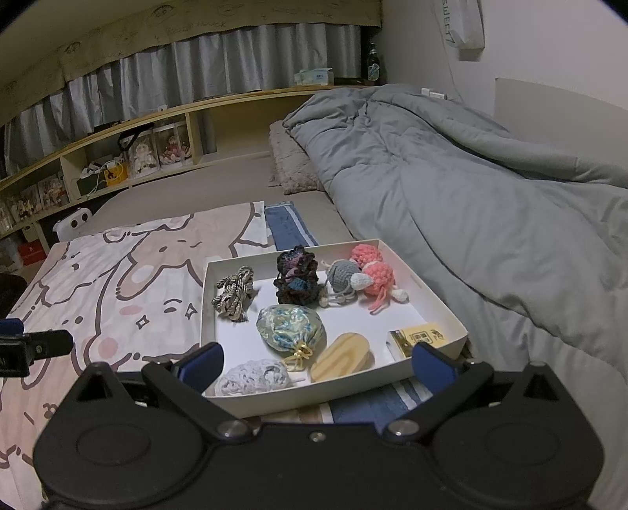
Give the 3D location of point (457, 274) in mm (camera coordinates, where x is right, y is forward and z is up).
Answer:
(190, 377, -4)

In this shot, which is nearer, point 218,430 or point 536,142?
point 218,430

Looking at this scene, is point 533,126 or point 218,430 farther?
point 533,126

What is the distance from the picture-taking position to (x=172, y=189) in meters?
0.986

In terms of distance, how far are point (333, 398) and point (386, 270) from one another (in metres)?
0.219

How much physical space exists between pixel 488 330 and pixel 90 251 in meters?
0.905

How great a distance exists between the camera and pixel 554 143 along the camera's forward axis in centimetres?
55.8

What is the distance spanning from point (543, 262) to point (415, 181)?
319 mm

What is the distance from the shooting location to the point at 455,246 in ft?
1.281

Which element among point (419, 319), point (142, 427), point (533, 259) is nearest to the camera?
point (142, 427)

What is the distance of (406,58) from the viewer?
1.090m

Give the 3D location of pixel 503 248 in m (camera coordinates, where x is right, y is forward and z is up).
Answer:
(0.235, 0.323, 0.030)

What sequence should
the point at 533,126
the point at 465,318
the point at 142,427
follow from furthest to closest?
1. the point at 533,126
2. the point at 465,318
3. the point at 142,427

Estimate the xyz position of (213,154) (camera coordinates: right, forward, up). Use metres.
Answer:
(-0.536, 1.311, 0.589)

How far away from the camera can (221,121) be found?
4.237 ft

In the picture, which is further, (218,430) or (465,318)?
(465,318)

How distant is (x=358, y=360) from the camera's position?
0.328 m

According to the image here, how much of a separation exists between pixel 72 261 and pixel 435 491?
0.888m

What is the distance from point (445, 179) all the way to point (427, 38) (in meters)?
0.964

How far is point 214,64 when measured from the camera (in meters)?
1.149

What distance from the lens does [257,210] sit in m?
0.732

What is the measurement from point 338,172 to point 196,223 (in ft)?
1.290

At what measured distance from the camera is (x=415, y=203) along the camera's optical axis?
1.645 feet
